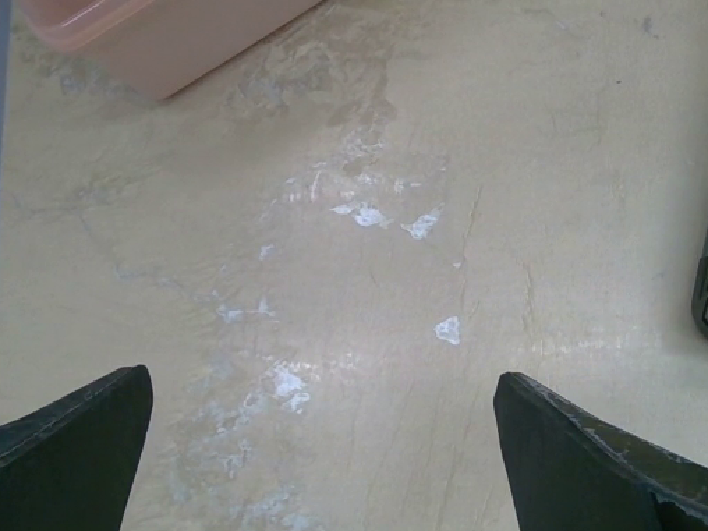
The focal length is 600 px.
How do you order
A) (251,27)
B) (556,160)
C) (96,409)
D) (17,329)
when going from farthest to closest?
1. (17,329)
2. (251,27)
3. (556,160)
4. (96,409)

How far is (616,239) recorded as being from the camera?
0.37m

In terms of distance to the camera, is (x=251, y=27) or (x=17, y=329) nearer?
(x=251, y=27)

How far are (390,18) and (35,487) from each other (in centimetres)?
39.9

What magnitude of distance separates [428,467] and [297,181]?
207mm

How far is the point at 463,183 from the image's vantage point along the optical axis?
39.4cm

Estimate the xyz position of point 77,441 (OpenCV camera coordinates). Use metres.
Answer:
(-0.049, 0.031, 0.106)

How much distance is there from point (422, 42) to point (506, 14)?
0.06 metres

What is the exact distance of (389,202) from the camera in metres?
0.40

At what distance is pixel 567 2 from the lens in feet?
1.32

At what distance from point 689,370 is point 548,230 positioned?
115 mm

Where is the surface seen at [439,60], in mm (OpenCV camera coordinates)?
(58, -139, 413)

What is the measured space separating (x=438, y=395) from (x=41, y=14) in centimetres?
31.5

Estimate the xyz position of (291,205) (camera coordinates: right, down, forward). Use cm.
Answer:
(-4.3, -4.1, 41.5)

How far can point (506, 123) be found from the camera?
0.40 meters

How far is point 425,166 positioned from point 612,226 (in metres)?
0.12

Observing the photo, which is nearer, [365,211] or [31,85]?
[365,211]

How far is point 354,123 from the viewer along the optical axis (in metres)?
0.42

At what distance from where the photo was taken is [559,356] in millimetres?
364

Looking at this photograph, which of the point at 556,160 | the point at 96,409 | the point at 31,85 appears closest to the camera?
the point at 96,409

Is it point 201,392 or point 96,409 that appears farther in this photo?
point 201,392

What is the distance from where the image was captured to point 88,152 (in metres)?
0.45

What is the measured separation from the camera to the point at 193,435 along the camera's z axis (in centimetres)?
39.9
